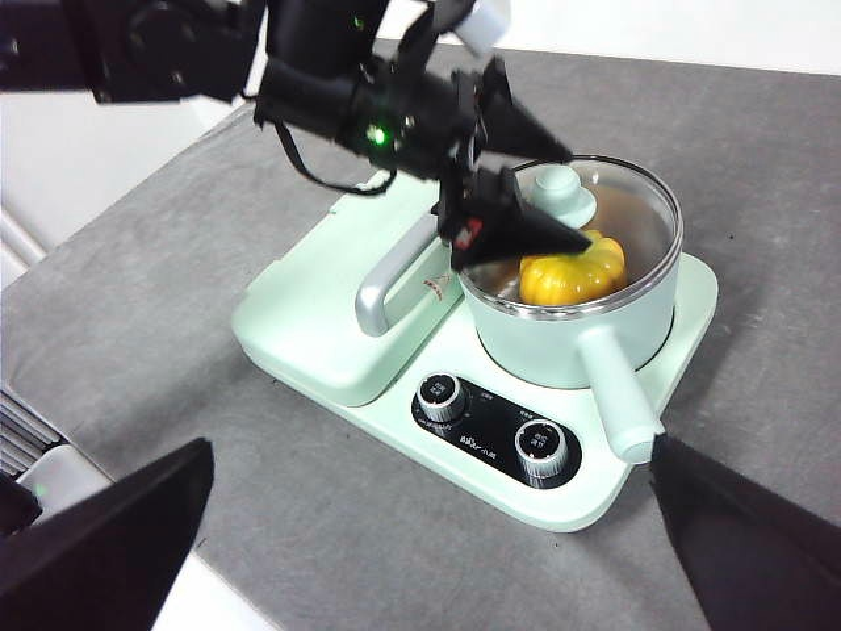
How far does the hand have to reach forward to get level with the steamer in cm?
approx. 25.4 centimeters
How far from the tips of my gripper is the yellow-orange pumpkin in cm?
approx. 33.4 centimeters
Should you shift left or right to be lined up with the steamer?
right
